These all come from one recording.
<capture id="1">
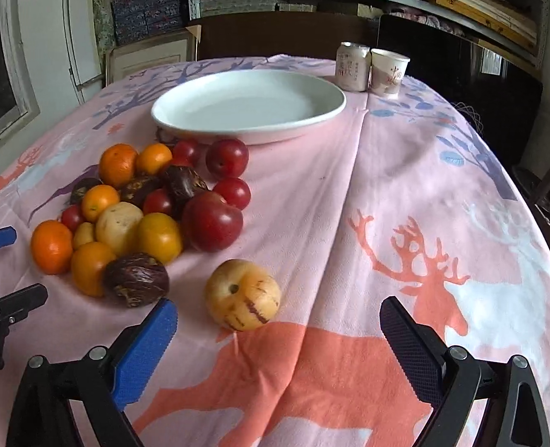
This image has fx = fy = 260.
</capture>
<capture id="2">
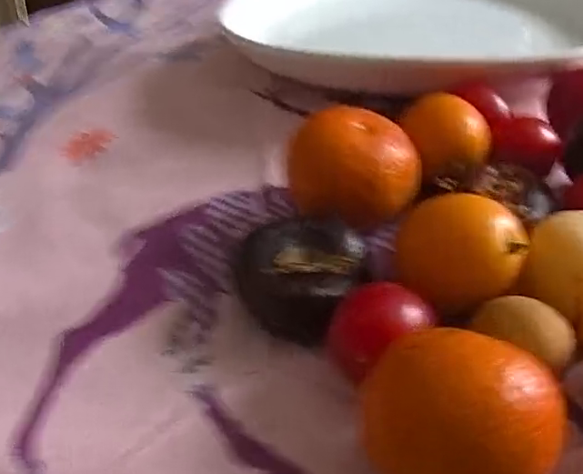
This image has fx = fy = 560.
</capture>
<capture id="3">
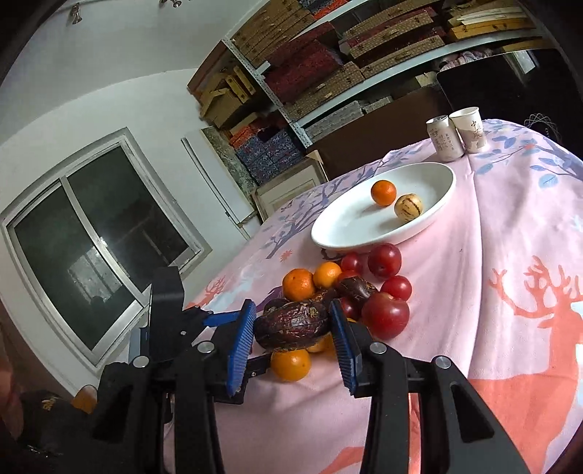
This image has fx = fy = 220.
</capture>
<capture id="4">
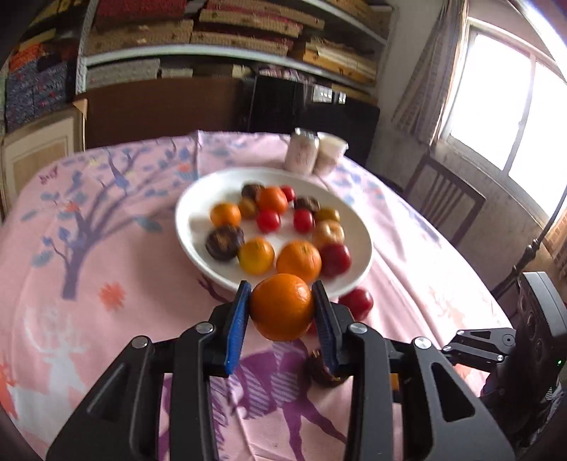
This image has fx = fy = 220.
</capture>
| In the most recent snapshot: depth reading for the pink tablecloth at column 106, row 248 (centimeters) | 20.2 |
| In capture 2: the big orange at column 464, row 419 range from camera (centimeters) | 10.3 |
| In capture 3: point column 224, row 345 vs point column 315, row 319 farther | point column 315, row 319 |
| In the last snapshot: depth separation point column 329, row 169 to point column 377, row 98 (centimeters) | 86.5 |
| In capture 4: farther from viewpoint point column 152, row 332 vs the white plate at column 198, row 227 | white plate at column 198, row 227 |
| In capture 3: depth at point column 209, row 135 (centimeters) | 155.1 |
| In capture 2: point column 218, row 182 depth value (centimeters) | 24.7 |
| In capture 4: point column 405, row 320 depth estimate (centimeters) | 22.5 |
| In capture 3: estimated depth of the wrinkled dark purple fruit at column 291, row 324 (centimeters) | 10.6 |
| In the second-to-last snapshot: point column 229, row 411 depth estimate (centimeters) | 18.3 |
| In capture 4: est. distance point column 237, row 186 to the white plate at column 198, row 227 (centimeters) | 11.2 |
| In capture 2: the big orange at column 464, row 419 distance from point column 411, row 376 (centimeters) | 1.4 |
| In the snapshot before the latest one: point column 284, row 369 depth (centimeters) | 17.5 |
